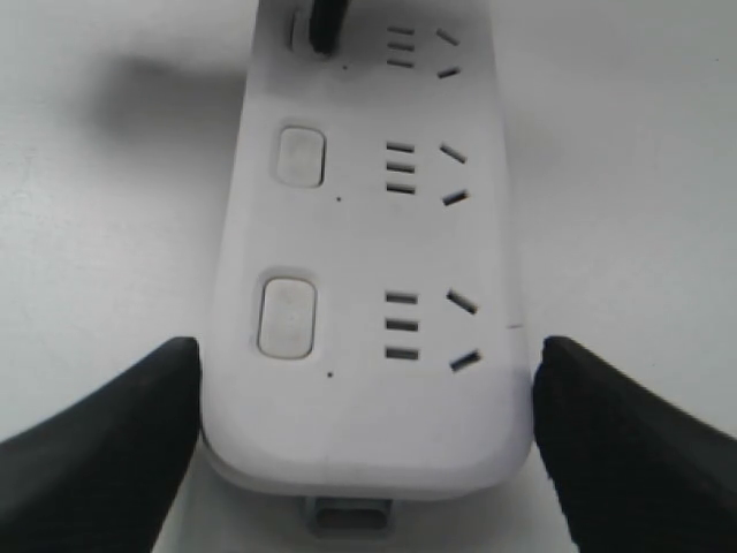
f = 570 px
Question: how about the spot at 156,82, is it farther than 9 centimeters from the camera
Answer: Yep

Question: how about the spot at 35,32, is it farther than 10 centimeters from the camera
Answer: Yep

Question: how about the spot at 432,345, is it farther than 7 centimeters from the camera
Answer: Yep

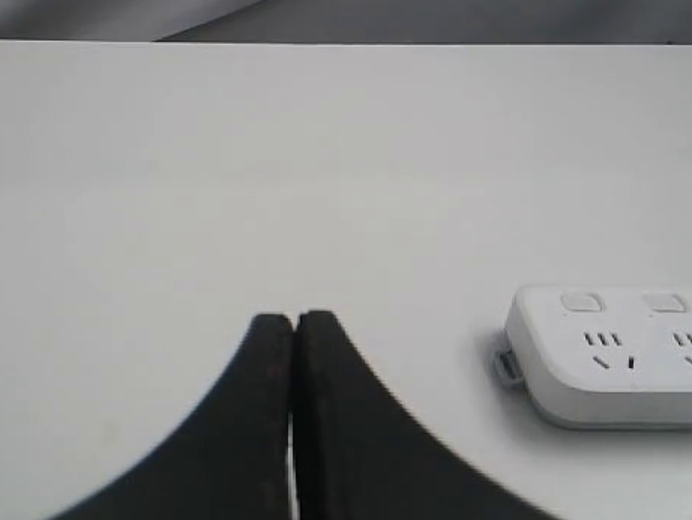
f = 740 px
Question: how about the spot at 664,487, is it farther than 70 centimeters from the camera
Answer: Nope

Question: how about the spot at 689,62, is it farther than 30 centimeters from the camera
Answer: Yep

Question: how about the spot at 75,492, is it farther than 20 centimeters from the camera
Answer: Yep

